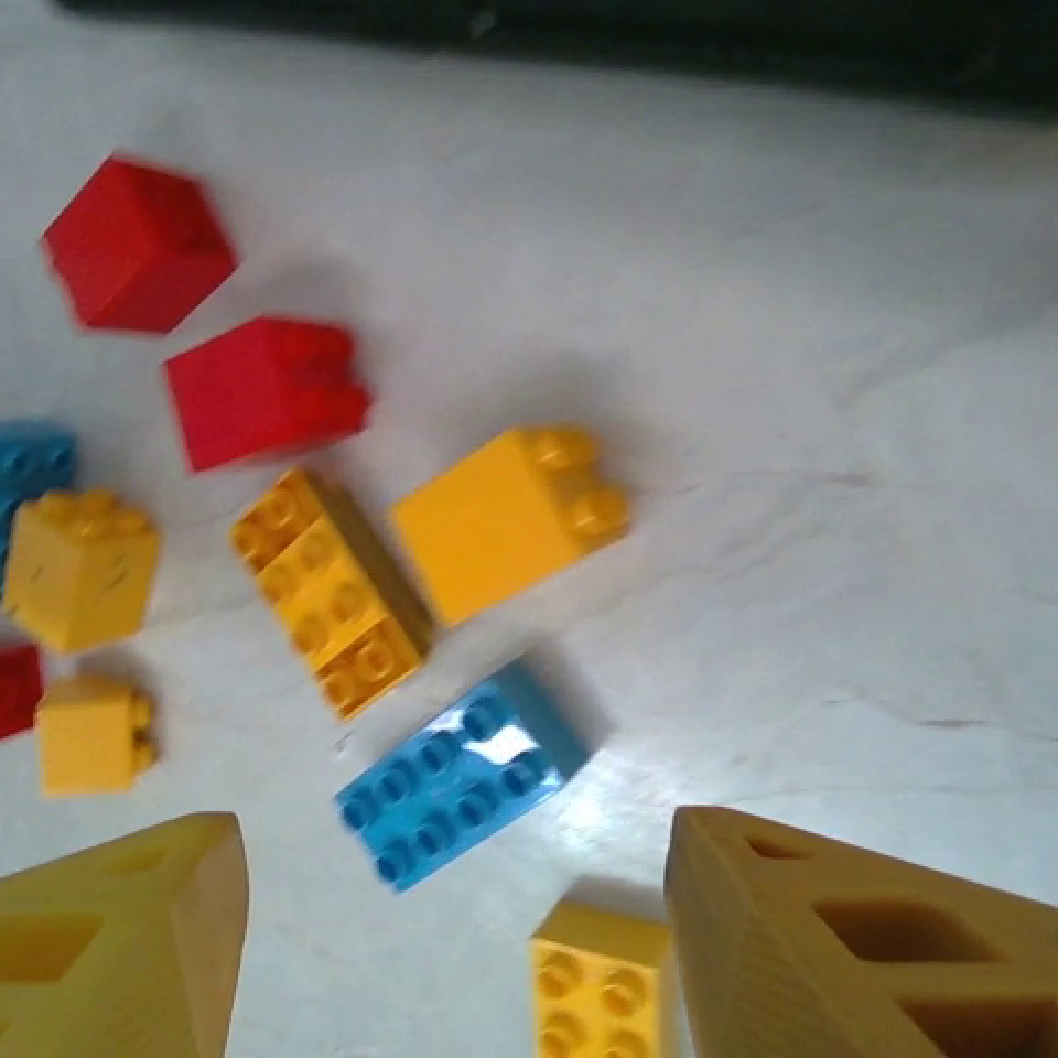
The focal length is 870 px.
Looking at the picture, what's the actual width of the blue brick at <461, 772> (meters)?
0.031 meters.
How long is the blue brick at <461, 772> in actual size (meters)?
0.066 meters.
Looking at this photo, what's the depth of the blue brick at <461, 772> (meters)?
0.217 meters.
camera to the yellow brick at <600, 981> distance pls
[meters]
0.205 meters.
